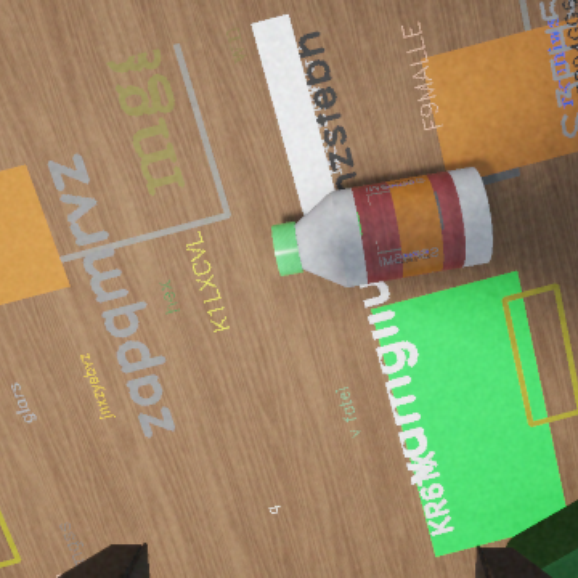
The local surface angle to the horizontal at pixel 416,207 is 29°.
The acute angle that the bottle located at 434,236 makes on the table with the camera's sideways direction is 11°.
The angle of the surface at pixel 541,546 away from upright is 0°.
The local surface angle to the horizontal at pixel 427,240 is 9°.
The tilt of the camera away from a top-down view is 13°.
